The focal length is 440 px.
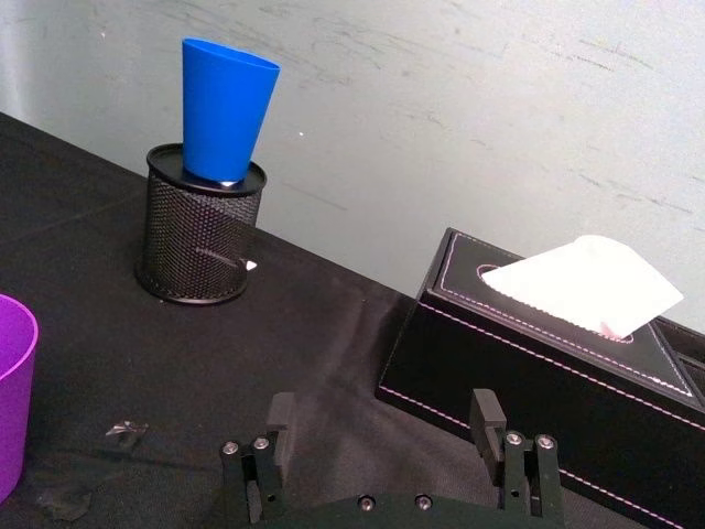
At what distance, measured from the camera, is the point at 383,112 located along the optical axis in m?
0.64

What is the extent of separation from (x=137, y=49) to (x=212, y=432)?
749 mm

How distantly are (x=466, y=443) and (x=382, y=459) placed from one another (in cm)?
6.5

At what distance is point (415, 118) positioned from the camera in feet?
2.05

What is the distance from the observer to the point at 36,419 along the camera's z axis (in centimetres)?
21.8

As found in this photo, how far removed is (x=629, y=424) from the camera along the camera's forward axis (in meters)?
0.25

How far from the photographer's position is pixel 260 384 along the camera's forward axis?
280mm

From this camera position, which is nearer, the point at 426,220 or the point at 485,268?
the point at 485,268

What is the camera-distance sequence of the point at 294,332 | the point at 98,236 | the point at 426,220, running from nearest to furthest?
1. the point at 294,332
2. the point at 98,236
3. the point at 426,220

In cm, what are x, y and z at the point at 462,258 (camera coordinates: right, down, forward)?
(8.2, -0.5, 32.1)

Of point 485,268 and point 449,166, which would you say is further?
point 449,166

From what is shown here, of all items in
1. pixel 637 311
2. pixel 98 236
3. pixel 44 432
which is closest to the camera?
pixel 44 432

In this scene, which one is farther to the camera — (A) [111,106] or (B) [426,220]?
(A) [111,106]

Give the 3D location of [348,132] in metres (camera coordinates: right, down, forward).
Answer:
(-0.004, -0.204, 0.668)

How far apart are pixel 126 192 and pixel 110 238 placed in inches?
3.88

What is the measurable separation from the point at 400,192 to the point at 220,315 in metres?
0.42

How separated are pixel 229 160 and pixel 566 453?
289 millimetres

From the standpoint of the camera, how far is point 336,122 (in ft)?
2.19

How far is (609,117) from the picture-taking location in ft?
1.78

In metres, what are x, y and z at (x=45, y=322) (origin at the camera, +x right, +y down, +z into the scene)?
(-0.193, 0.036, 0.271)

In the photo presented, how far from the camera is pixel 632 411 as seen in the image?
0.25m

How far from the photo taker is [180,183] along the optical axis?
27.7 cm

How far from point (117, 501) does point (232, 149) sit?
20.8 centimetres
